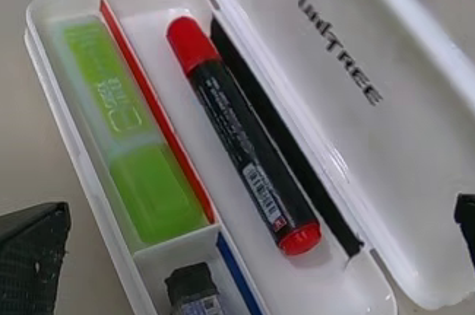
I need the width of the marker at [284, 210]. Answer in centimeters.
1.8
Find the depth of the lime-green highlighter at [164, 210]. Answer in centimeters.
22.4
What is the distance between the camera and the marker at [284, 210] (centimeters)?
22.9
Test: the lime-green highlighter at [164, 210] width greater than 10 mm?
Yep.
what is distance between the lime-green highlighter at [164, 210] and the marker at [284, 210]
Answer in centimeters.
4.7
